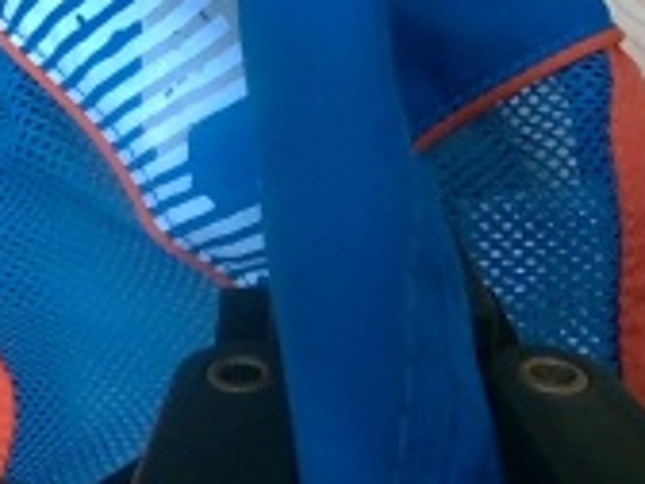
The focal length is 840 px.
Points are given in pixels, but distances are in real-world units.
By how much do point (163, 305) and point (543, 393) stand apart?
63 millimetres

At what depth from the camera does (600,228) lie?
11.3cm

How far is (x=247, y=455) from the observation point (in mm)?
68

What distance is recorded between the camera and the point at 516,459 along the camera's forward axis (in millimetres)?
71

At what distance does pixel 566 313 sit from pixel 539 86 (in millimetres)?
31

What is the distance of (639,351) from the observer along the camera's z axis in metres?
0.119

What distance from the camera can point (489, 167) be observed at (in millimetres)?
116

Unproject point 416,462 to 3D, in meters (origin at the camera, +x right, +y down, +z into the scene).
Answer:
(0.008, 0.018, 0.071)

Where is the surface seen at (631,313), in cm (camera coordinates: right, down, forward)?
(4.2, 1.0, 11.8)

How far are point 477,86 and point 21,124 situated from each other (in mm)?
69

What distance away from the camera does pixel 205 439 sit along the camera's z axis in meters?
0.069

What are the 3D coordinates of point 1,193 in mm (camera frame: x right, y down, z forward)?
(-51, -8, 129)

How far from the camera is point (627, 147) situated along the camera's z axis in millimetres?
117

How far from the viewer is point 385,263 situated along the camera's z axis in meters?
0.074

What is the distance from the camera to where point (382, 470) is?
0.230ft
